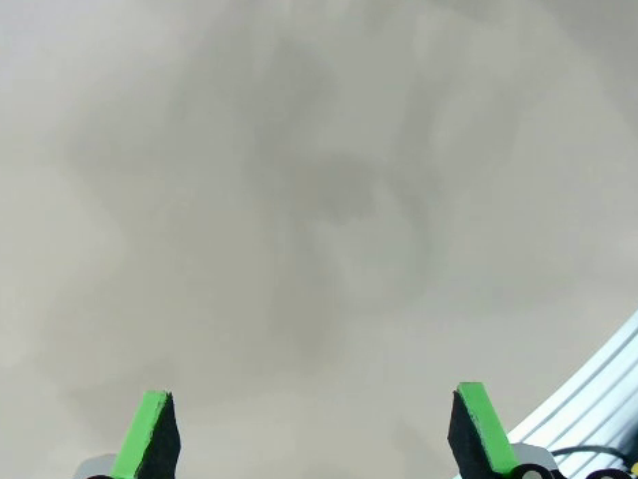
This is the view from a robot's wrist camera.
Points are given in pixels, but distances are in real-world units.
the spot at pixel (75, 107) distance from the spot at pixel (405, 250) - 9.2 in
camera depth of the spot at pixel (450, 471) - 12.3 in
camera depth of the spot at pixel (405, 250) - 11.7 in
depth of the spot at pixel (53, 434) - 12.5 in
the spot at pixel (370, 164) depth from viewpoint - 11.5 in
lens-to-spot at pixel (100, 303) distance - 12.0 in
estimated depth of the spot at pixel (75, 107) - 11.5 in
